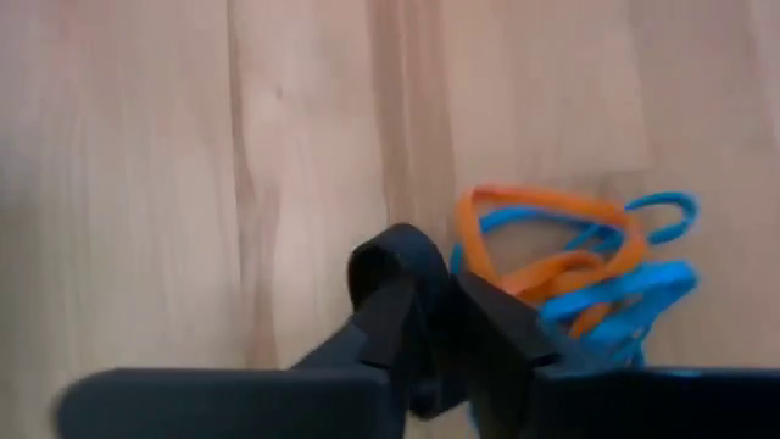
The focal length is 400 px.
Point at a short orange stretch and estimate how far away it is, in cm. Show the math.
Location: (567, 272)
Endpoints: (462, 244), (646, 250)
Apparent size = √((646 - 462)² + (250 - 244)²) = 184 px
Actual size ≈ 5.0 cm
Depth = focal length · actual size / apparent size = 400 · 5.0 / 184 = 10.9 cm
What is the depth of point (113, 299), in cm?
11.9
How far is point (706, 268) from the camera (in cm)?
13.2
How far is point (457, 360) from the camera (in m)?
0.096
